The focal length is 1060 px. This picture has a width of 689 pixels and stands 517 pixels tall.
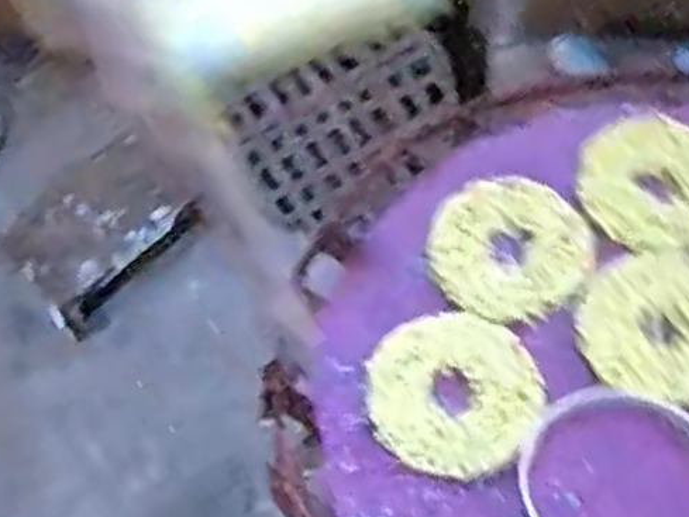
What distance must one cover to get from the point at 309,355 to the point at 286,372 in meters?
0.014

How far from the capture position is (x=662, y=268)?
52.3 cm

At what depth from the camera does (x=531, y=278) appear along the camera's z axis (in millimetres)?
525

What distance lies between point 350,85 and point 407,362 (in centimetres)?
122.8

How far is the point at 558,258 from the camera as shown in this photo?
20.88 inches

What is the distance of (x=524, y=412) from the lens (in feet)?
1.598

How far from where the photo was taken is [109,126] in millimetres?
1731

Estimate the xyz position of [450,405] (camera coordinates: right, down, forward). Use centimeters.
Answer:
(4.8, 6.7, 49.0)

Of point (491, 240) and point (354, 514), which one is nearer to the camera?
point (354, 514)

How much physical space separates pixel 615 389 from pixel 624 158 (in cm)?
13.0

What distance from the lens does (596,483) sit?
46.8cm

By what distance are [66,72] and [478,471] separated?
1.395m

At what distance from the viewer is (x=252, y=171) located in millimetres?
1758

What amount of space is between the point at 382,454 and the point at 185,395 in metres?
1.158

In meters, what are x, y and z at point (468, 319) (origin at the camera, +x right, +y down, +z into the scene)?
(0.059, 0.029, 0.511)

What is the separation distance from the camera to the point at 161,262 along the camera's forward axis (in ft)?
5.403

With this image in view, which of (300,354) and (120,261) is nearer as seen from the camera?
(300,354)

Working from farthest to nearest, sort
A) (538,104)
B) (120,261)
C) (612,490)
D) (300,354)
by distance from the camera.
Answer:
1. (120,261)
2. (538,104)
3. (300,354)
4. (612,490)

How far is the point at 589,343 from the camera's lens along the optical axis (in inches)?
19.85

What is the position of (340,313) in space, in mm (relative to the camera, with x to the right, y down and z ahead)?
(-2, 27, 521)

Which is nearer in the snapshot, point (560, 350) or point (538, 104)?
point (560, 350)

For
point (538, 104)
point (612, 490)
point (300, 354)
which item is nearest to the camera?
point (612, 490)

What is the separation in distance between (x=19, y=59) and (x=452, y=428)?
138.8cm
